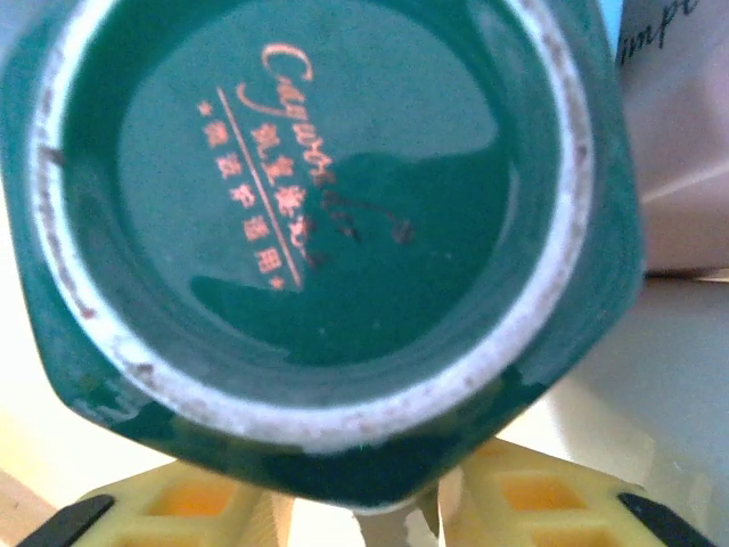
What's the depth to the point at (21,298)?
Answer:
150 mm
Work out how far the point at (697,369) is from the point at (183,410).
Answer:
87 mm
which one is more distant the point at (697,369) or the point at (54,476)
Answer:
the point at (54,476)
